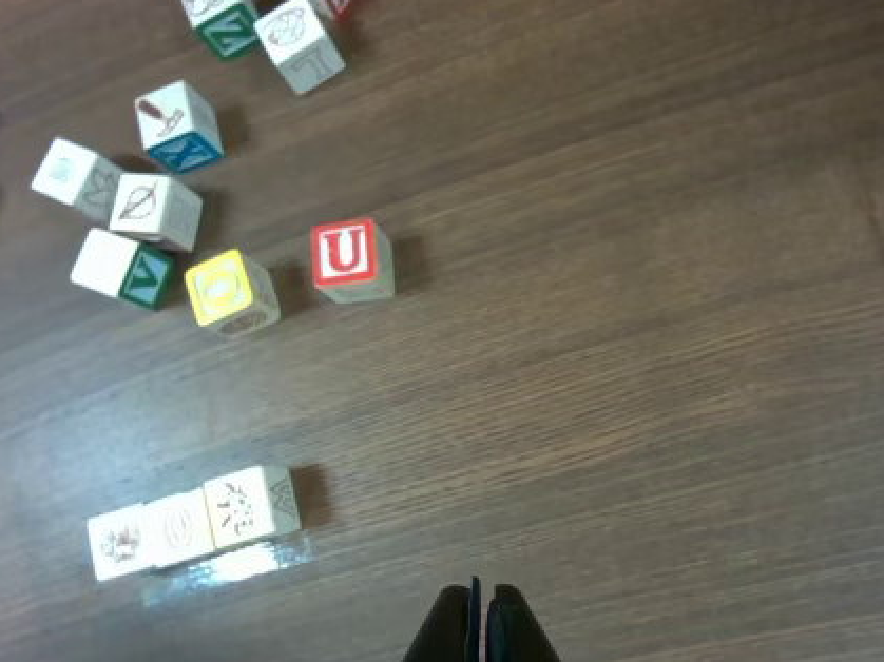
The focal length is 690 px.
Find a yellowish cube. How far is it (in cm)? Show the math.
Location: (231, 291)
Endpoints: (192, 307), (270, 281)
Span in pixels = √((270 − 192)² + (307 − 281)²) = 82 px
True span ≈ 3.8 cm
Depth = focal length × true span / span in pixels = 690 × 3.8 / 82 = 32.0 cm
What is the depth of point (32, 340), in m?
0.37
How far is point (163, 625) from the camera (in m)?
0.33
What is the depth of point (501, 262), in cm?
33.2
